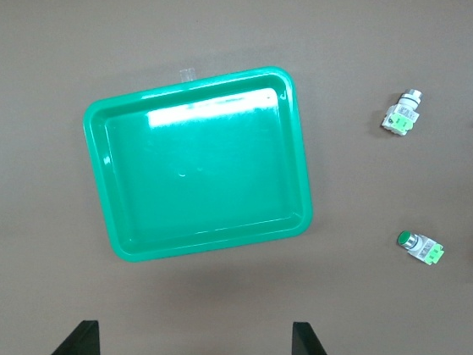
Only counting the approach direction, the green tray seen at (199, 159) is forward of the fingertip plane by 39.1 centimeters.
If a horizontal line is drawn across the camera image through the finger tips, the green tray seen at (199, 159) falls above it.
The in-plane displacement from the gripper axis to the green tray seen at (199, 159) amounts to 2.1 centimeters to the left and 10.4 centimeters up.
